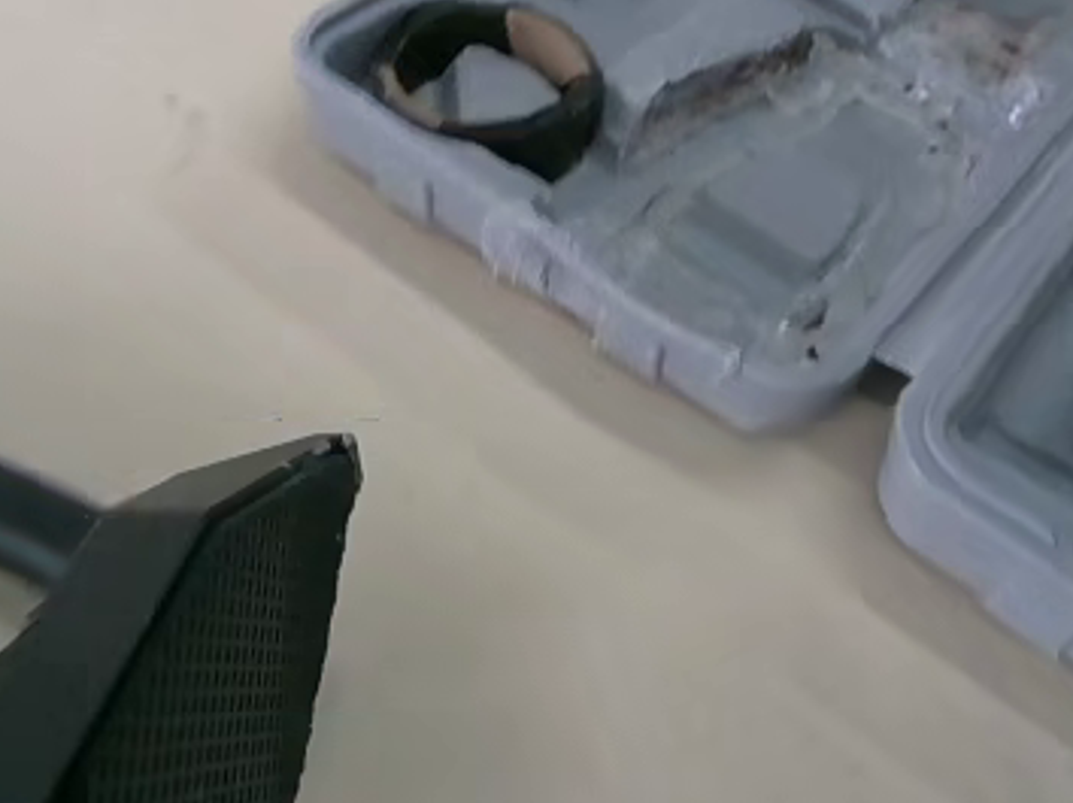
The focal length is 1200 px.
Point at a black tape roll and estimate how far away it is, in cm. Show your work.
Position in the image: (544, 143)
Endpoints: (389, 31), (599, 119)
Size in pixels = sqrt((599 - 389)^2 + (119 - 31)^2) = 228 px
Physical size: about 4.5 cm
Depth = focal length * physical size / size in pixels = 1200 * 4.5 / 228 = 23.7 cm
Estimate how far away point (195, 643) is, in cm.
7.1
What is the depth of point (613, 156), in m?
0.234
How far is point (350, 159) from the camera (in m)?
0.222
